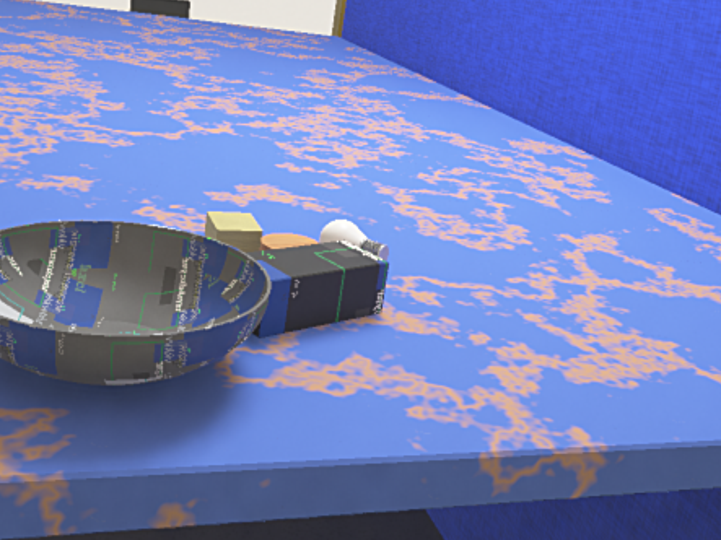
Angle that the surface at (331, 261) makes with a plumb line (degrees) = 90°
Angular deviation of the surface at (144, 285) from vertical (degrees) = 53°
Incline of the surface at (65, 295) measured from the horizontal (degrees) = 32°
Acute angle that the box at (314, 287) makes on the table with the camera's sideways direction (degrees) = 41°
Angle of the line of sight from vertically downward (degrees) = 71°
